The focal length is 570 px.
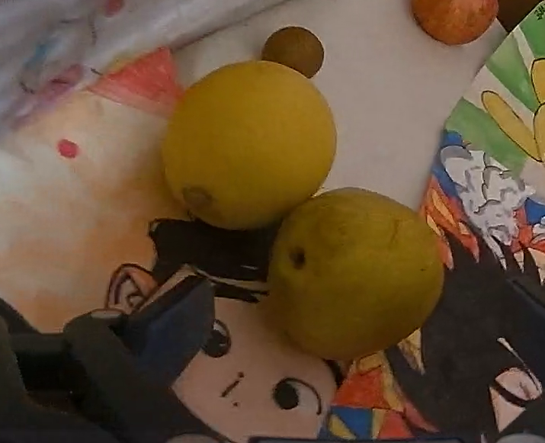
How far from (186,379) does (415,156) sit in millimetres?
177

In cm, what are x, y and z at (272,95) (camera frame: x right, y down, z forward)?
(0.0, -3.8, 16.8)

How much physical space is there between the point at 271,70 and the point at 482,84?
25.9cm

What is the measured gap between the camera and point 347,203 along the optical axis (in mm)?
161

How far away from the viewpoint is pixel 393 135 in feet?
0.94

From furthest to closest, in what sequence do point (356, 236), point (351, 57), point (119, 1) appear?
point (351, 57), point (356, 236), point (119, 1)

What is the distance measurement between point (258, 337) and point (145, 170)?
0.216 feet

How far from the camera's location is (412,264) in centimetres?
15.4

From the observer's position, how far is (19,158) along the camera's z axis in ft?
0.51

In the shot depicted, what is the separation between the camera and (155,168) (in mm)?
189

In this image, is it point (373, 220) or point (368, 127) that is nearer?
point (373, 220)

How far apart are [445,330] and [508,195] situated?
11.8 cm

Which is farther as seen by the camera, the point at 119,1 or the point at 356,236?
the point at 356,236

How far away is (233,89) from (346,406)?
0.11 meters

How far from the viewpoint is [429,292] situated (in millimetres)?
160

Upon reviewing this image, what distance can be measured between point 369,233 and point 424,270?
20 mm

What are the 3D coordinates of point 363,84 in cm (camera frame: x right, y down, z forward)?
(4.9, -7.4, 29.7)

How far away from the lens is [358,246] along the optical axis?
0.500 ft

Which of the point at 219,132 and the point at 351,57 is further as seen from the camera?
the point at 351,57

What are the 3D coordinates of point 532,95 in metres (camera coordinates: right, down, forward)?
(0.207, -0.098, 0.412)

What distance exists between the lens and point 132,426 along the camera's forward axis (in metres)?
0.07

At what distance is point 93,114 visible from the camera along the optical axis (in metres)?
0.18

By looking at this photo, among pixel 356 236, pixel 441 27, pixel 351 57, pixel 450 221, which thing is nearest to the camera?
pixel 356 236
